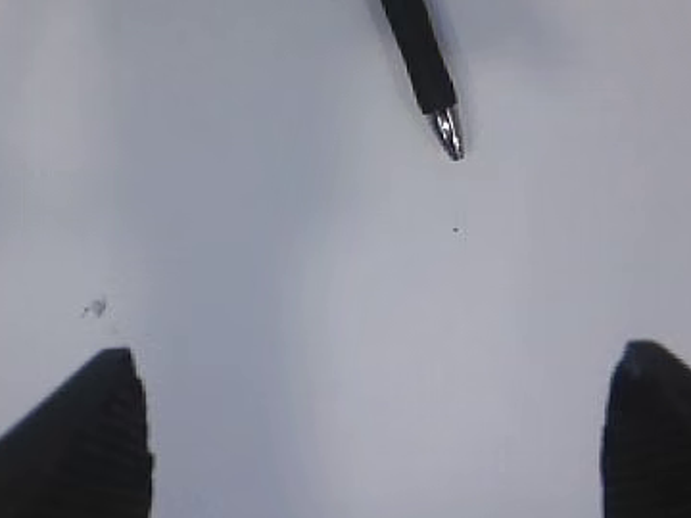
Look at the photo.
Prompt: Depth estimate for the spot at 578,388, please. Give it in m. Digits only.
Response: 0.292

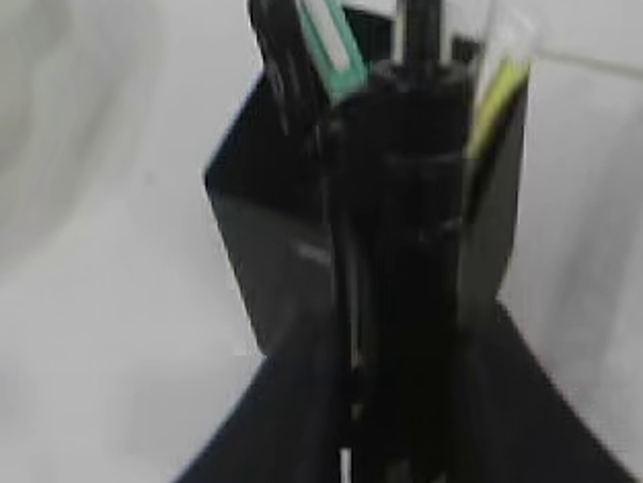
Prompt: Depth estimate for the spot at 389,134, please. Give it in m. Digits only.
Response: 0.102

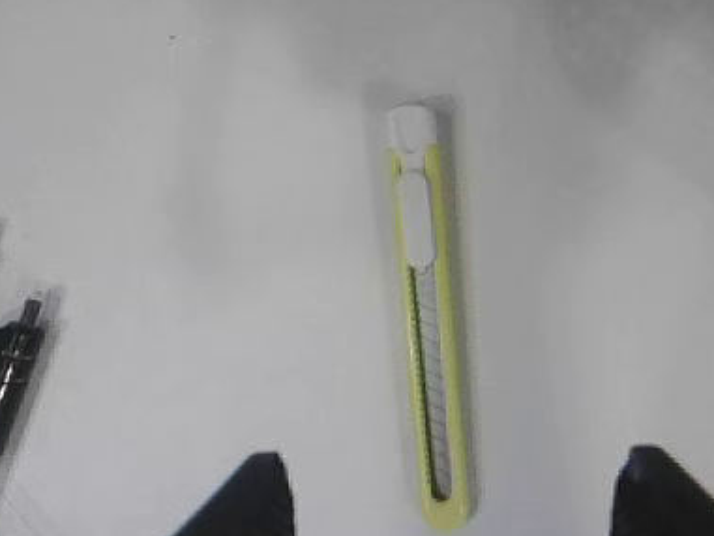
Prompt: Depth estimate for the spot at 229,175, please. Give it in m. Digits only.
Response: 0.293

